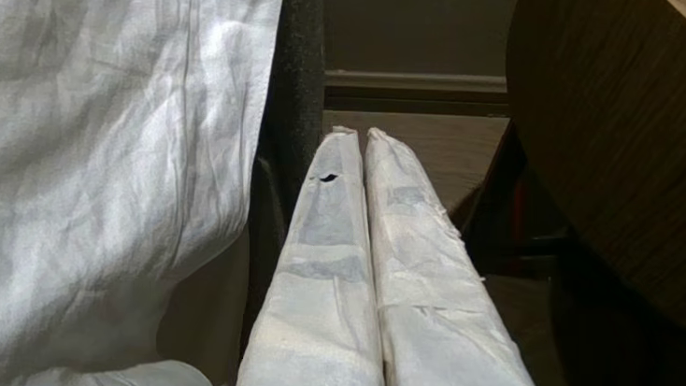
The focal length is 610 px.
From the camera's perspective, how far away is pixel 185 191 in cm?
21.9

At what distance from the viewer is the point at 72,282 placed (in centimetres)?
18.0

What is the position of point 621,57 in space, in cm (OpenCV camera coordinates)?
(12.3, -6.0, 27.3)

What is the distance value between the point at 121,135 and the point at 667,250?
0.880 ft

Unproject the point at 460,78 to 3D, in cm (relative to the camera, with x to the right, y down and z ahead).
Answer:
(19.5, -18.7, 100.7)

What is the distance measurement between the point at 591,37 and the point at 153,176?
0.688 feet

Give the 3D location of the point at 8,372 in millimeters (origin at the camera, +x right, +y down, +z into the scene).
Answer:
(-92, 50, 163)

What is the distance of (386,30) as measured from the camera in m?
0.871

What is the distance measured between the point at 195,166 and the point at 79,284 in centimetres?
6.4

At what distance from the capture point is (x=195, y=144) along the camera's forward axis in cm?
22.8

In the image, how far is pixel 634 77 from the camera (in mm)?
270

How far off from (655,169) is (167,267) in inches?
8.77

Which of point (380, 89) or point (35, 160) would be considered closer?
point (35, 160)

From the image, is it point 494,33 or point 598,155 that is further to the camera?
point 494,33

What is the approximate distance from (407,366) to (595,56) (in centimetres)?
25.5

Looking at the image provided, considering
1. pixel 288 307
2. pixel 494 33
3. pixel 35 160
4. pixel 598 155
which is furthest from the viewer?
pixel 494 33

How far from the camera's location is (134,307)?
0.214 meters

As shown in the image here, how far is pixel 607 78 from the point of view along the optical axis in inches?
11.29

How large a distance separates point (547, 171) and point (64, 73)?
0.944 ft

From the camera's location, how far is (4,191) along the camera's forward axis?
0.548 feet

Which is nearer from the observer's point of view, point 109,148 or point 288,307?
point 288,307

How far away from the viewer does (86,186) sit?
0.190 meters

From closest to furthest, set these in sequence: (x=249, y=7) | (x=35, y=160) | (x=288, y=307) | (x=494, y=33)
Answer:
(x=288, y=307)
(x=35, y=160)
(x=249, y=7)
(x=494, y=33)
